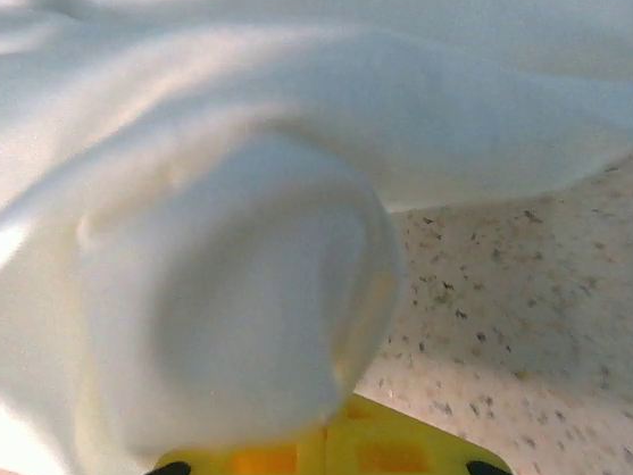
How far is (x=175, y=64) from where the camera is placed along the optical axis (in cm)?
12.4

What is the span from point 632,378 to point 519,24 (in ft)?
0.295

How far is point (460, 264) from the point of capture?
0.116 m

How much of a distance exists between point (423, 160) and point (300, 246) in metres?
0.039

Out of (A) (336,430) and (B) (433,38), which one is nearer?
(A) (336,430)

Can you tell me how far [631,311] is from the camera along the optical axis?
103mm

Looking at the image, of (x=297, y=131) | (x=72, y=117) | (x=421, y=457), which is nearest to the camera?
(x=421, y=457)

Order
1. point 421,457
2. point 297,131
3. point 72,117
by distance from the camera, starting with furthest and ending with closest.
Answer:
point 72,117
point 297,131
point 421,457

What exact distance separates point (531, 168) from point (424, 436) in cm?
7.1

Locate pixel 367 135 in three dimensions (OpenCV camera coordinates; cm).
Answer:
(1.3, -2.5, 11.2)

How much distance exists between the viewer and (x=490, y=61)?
0.111 m

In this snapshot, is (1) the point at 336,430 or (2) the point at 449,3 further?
(2) the point at 449,3

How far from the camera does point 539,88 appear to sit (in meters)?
0.107

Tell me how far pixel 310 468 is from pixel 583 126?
95 millimetres

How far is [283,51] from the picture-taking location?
4.62 inches

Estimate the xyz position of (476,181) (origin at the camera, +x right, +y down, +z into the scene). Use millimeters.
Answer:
(40, -14, 111)

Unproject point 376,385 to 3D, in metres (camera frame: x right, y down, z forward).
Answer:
(0.017, 0.042, 0.126)

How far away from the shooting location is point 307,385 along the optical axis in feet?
0.293

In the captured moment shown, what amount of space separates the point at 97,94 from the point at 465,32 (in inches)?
4.10

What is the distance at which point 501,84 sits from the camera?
0.357 ft

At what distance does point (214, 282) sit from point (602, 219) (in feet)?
0.300

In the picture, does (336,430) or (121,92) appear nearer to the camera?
(336,430)

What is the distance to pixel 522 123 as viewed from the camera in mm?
106
